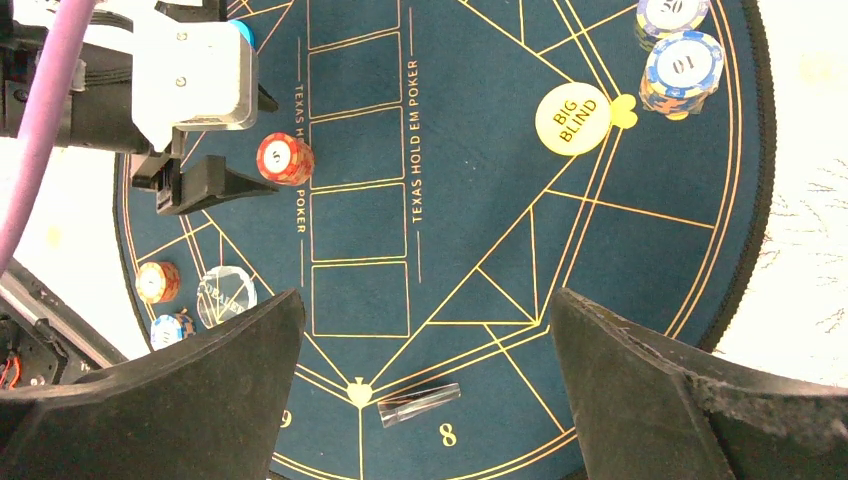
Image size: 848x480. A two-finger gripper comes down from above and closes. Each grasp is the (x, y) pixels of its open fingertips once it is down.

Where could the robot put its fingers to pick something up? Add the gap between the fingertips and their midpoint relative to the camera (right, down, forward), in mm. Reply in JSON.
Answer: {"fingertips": [[163, 251], [164, 311]], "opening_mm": 60, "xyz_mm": [-264, 37, 429]}

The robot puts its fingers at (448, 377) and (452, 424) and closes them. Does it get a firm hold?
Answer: No

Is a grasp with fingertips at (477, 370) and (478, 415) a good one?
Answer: No

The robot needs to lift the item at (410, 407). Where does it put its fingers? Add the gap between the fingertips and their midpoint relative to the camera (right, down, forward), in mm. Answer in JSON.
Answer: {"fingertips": [[419, 380], [424, 427]], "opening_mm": 33, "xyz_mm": [-4, 112, 304]}

